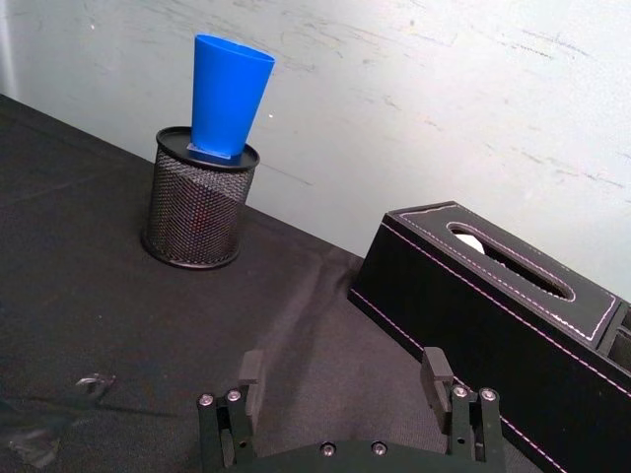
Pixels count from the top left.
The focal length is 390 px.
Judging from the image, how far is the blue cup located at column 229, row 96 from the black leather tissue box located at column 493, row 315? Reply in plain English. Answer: Straight-line distance, the blue cup located at column 229, row 96 to the black leather tissue box located at column 493, row 315: 25.0 centimeters.
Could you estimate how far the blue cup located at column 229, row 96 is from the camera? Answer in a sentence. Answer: Measured from the camera, the blue cup located at column 229, row 96 is 29.3 centimeters away.
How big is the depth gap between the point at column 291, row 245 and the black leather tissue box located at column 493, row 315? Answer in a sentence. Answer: Depth-wise, the point at column 291, row 245 exceeds the black leather tissue box located at column 493, row 315 by 14.9 centimeters.
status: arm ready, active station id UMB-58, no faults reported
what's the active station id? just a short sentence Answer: the active station id is UMB-58.
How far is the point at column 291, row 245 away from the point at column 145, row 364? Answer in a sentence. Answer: The distance of the point at column 291, row 245 from the point at column 145, row 364 is about 20.7 centimeters.
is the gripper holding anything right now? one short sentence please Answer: no, the gripper's jaws are open and there's nothing between them.
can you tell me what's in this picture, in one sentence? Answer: a blue cup sits on top of a black mesh holder, with a black tissue box with pink stitching to the right and an open gripper at the bottom.
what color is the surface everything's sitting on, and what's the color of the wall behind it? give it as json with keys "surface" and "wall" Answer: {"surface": "black", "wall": "light grey"}
